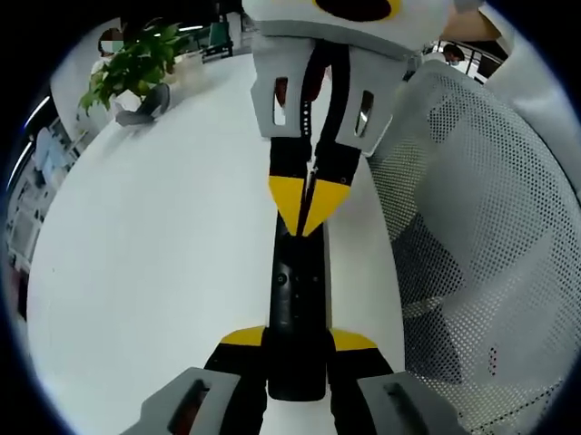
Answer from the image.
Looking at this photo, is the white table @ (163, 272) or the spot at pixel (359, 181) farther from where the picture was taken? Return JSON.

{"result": "spot at pixel (359, 181)"}

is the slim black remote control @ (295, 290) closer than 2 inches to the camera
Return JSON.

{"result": false}

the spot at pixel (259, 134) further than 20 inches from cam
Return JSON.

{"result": false}

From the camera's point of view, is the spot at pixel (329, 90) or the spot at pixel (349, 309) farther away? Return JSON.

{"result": "spot at pixel (329, 90)"}

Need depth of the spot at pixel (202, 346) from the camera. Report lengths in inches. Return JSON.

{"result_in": 4.6}

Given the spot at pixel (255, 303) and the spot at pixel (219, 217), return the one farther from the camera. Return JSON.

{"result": "spot at pixel (219, 217)"}

